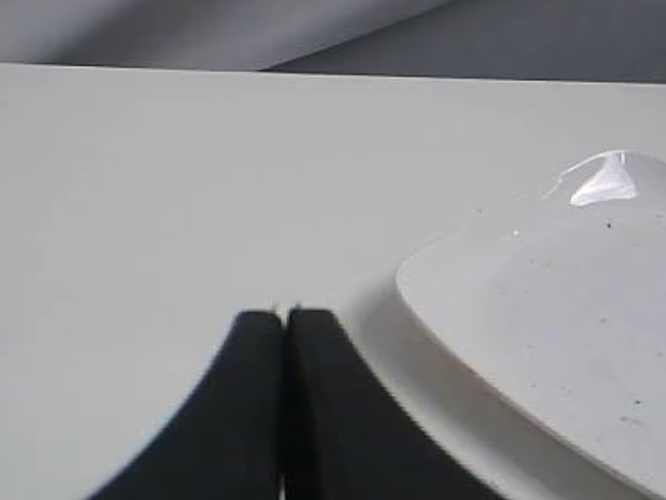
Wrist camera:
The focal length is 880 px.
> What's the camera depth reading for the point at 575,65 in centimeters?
74.4 cm
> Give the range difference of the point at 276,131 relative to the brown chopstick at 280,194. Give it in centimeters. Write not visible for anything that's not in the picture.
not visible
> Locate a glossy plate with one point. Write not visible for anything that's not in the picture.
657,361
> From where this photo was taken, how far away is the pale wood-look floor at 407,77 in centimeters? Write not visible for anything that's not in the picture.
not visible
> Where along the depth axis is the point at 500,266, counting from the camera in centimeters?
40.5 cm
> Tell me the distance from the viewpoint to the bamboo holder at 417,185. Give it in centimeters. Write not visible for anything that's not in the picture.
not visible
